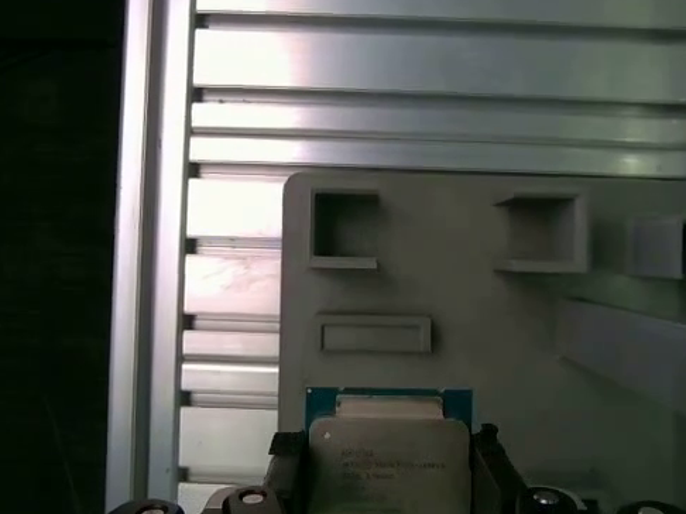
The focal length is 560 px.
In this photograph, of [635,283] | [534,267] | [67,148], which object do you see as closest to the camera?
[534,267]

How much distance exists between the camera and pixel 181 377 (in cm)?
29.8

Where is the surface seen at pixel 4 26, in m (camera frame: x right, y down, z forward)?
(-0.702, -0.479, 1.145)

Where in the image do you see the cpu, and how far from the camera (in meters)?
[378, 490], 0.149 meters

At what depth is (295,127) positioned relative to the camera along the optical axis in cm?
29.5

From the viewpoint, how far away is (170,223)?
0.30m

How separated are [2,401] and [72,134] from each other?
0.57 metres

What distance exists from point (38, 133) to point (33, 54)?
0.530ft

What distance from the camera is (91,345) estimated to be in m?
1.16

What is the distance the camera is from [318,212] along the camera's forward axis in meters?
0.26

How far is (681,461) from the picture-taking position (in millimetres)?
285

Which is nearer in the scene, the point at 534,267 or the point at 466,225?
the point at 534,267

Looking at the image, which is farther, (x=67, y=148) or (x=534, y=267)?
(x=67, y=148)

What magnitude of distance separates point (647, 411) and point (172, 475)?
0.25 metres

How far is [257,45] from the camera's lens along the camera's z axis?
294mm

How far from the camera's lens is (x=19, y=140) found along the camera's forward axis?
1157 mm

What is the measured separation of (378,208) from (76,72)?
1091 millimetres

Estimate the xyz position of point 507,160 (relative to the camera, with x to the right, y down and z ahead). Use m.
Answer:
(0.087, -0.051, 0.292)
